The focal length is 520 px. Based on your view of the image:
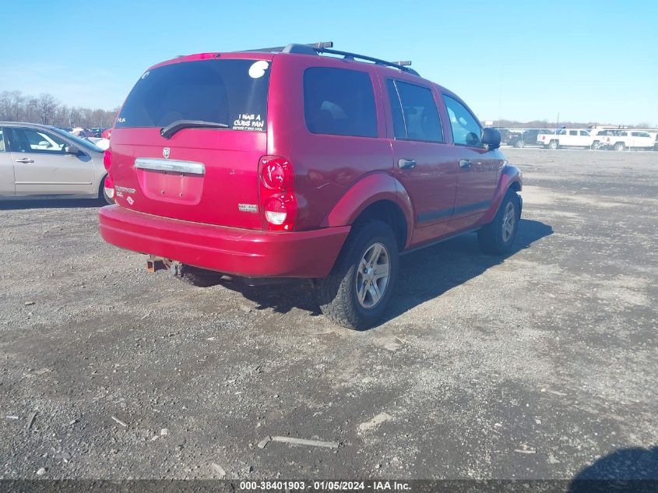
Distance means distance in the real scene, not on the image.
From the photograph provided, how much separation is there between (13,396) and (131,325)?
44.8 inches

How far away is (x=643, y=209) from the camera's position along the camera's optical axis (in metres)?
11.4

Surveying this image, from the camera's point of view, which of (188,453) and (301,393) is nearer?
(188,453)

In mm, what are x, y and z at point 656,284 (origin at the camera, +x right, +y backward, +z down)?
(3523, -5543, 410)

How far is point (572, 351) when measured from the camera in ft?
12.5

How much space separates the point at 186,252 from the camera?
357cm

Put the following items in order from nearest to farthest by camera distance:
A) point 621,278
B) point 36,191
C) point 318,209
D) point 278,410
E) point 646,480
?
point 646,480 → point 278,410 → point 318,209 → point 621,278 → point 36,191

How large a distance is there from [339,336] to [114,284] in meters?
2.54

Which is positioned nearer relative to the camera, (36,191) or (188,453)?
(188,453)

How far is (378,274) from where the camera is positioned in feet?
14.2

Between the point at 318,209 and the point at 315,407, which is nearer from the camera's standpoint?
the point at 315,407

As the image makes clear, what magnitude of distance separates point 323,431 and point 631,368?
2.26 m

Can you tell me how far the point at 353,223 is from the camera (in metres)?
3.99

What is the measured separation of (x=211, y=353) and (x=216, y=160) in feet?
4.44

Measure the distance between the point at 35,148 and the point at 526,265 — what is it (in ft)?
27.8

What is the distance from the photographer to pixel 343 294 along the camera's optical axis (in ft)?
12.8

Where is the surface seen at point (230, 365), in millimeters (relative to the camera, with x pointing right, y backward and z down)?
(-664, -3488, 806)

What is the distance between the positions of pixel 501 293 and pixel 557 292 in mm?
595

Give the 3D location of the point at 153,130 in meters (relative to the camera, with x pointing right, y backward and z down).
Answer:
(-1.30, -3.82, -0.86)

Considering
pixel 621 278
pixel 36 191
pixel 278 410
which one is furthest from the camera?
pixel 36 191

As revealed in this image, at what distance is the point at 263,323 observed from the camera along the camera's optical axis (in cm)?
421

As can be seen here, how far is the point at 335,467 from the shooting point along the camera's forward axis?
248cm

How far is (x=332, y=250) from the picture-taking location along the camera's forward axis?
3.70 meters
